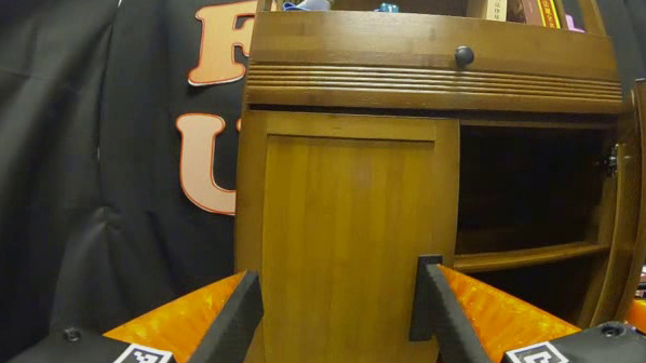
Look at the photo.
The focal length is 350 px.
Estimate the distance between the camera and the spot at (x=485, y=218). -> 73 centimeters
Looking at this photo, would you say the spot at (x=205, y=34) is nearer to the camera than the spot at (x=490, y=22)? Reply YES or NO. -> NO
What's the depth to the spot at (x=409, y=267)? -> 43 centimeters
What depth would a depth sensor at the camera report for the spot at (x=321, y=77)? -> 42 centimeters
Give the depth of the spot at (x=580, y=285) relative to the camera. -> 47 centimeters
Estimate the distance that separates the spot at (x=580, y=285) and the spot at (x=485, y=218). -> 30 centimeters
Depth estimate for the spot at (x=619, y=49), please. -> 71 centimeters
